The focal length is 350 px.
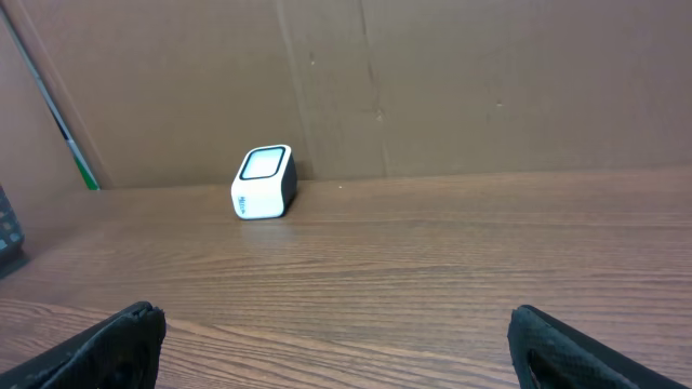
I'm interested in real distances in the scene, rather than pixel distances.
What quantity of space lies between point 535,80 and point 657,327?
36.1 cm

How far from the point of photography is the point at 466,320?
1.061 ft

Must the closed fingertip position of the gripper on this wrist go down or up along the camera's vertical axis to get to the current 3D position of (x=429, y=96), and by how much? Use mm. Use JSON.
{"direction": "up", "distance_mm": 192}

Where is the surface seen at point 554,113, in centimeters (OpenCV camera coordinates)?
(31.9, -12.0, 52.5)

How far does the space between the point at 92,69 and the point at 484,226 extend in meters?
0.868

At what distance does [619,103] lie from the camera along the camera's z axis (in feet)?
1.619

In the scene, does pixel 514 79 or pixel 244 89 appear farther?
pixel 244 89

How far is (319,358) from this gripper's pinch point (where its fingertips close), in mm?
248

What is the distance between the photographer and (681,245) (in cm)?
35.8

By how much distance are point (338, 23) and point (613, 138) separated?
45.4 centimetres

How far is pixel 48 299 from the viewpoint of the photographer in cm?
48.4

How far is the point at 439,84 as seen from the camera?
0.558 meters

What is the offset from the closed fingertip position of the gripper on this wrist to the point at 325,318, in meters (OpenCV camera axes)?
(-0.017, 0.093, 0.264)

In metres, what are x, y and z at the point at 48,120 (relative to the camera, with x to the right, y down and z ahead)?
(-0.774, -0.191, 0.912)

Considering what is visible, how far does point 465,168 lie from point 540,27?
0.231 meters

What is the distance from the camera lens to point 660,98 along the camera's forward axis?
47.7cm

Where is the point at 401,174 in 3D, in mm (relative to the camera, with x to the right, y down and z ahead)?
(108, -34, 648)

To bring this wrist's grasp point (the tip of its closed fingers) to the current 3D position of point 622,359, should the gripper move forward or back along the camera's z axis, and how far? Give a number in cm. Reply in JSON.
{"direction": "back", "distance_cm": 3.1}

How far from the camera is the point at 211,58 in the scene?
66.7 cm

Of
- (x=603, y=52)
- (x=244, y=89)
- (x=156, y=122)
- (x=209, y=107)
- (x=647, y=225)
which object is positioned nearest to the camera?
(x=647, y=225)

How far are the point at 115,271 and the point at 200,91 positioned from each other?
378 millimetres

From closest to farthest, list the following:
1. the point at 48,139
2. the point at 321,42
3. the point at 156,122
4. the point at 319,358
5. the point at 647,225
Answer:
the point at 319,358, the point at 647,225, the point at 321,42, the point at 156,122, the point at 48,139

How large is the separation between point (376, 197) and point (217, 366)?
0.350 m

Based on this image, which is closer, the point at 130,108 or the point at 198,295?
the point at 198,295

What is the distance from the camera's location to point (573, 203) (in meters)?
0.464

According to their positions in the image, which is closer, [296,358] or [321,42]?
[296,358]

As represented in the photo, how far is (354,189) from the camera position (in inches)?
24.84
